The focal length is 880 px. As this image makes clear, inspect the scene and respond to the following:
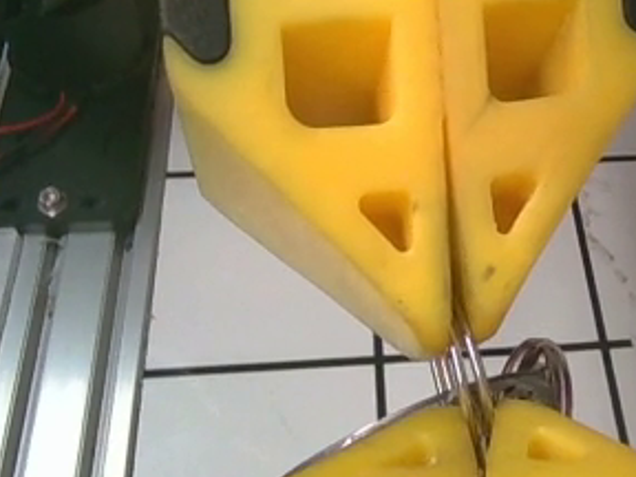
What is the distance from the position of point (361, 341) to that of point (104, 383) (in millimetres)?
107

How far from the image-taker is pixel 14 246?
420 mm

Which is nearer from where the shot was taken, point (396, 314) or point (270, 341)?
point (396, 314)

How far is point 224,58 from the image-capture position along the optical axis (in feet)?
0.269

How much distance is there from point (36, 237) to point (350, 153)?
36.4 centimetres

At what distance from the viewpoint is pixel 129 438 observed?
1.234ft

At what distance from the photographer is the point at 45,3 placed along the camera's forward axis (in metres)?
0.360

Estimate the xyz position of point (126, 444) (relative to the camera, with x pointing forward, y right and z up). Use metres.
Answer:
(0.374, -0.074, -0.081)

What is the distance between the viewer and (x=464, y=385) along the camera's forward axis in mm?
91

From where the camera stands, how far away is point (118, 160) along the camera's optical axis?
0.433 metres

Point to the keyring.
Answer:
[520,385]

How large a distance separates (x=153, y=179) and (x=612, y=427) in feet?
0.791

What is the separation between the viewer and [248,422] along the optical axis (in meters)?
0.375

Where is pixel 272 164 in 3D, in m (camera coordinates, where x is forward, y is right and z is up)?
(0.084, -0.004, 0.007)

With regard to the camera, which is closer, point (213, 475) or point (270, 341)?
point (213, 475)

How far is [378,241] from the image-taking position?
0.279 feet
